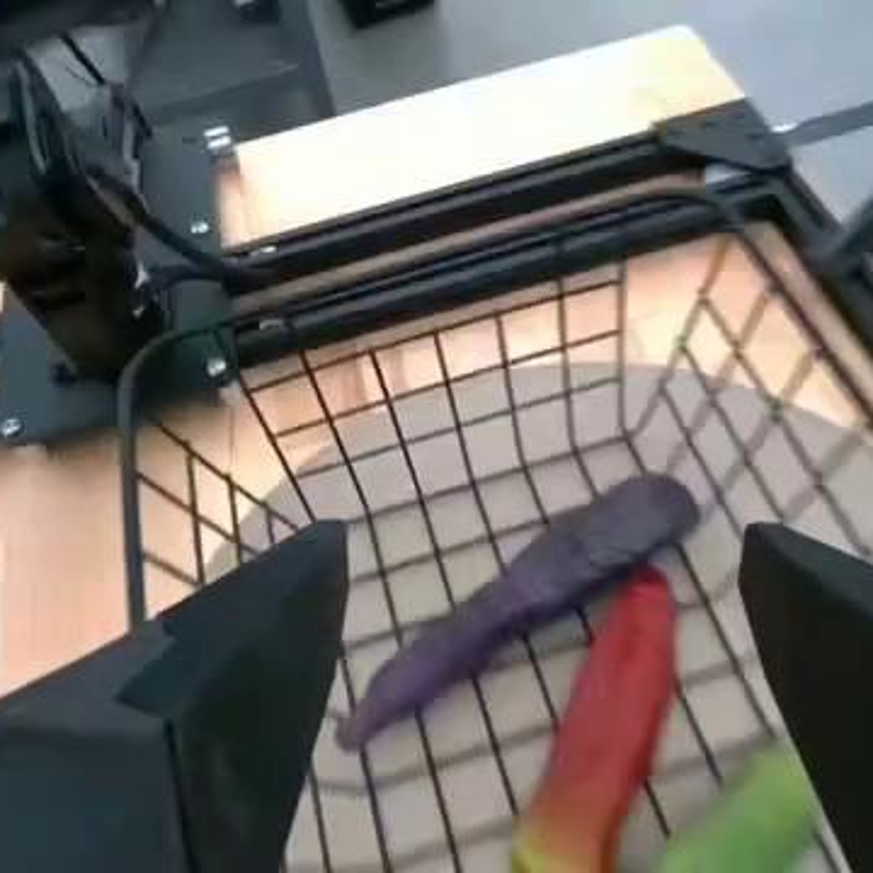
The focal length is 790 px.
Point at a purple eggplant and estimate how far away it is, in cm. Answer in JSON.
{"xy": [522, 602], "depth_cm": 30.6}
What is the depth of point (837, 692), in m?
0.085
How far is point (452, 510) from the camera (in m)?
0.363
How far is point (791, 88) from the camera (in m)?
1.745
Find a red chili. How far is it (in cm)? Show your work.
Position in the image: (607, 704)
Opposite edges: (565, 714), (656, 748)
Span in pixels = √((656 − 565)² + (748 − 714)²) = 97 px
Physical span ≈ 3.4 cm
Distance from the camera = focal length × physical span / span in pixels = 790 × 3.4 / 97 = 27.7 cm
